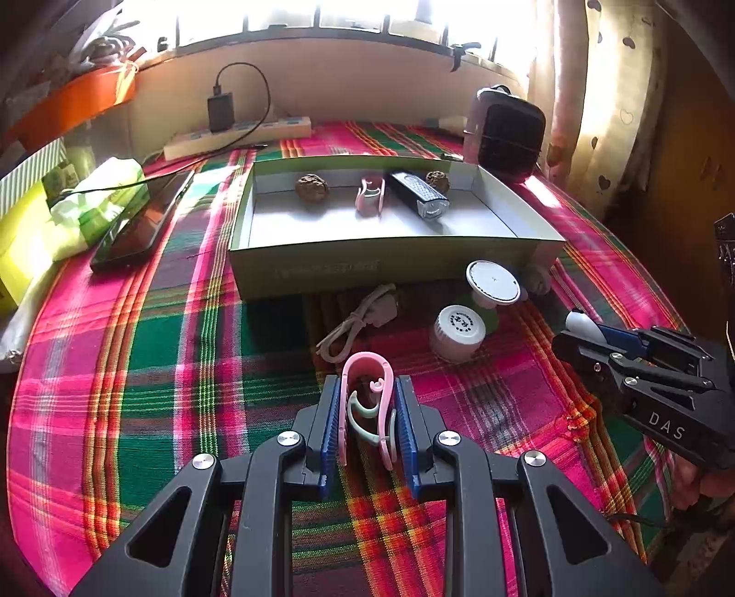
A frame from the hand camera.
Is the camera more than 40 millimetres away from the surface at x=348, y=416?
yes

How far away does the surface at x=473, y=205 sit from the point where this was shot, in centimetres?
approximately 27.1 centimetres

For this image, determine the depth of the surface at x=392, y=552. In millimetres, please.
approximately 83 millimetres

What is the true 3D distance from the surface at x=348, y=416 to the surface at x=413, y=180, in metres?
approximately 0.215 metres

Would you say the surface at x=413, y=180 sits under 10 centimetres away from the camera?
no

